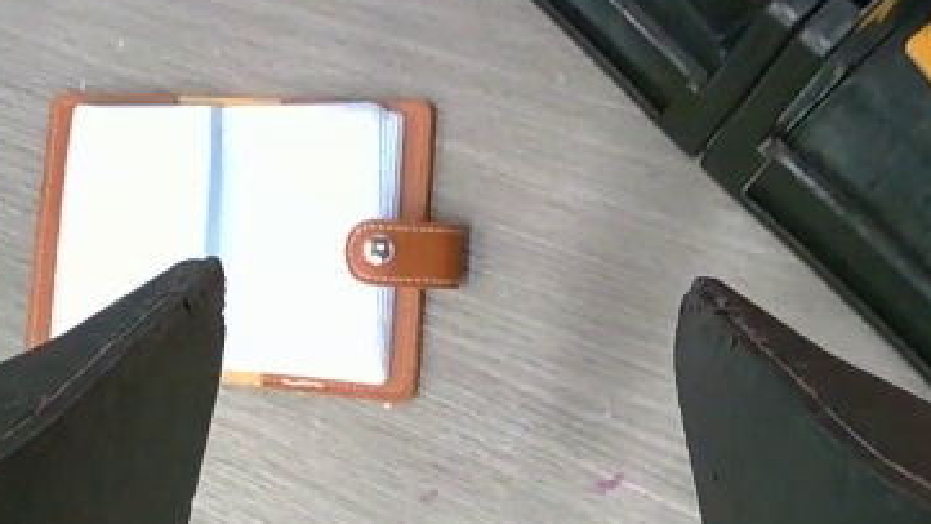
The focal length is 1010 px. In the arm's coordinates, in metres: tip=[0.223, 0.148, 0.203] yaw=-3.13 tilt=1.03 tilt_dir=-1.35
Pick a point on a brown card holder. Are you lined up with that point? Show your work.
Brown card holder: at (411, 254)
Spot straight below the gripper: (637, 297)
Error right in the image ≈ -0.069 m
Error up in the image ≈ 0.013 m
Image right, in the arm's axes = (cos(yaw), sin(yaw)) = (cos(-3.13), sin(-3.13)) = (-1.000, -0.012)
Image up, in the arm's axes = (-sin(yaw), cos(yaw)) = (0.012, -1.000)
Move = error right × image right + error up × image up = -0.069 × (-1.000, -0.012) + 0.013 × (0.012, -1.000) = (0.069, -0.012) m
Goal = tip + move = (0.223, 0.148) + (0.069, -0.012) = (0.292, 0.136) m
Distance to move = √(0.069² + (-0.012)²) = 0.070 m
Lined up (within 0.02 m)? 0.070 ≥ 0.02, so no
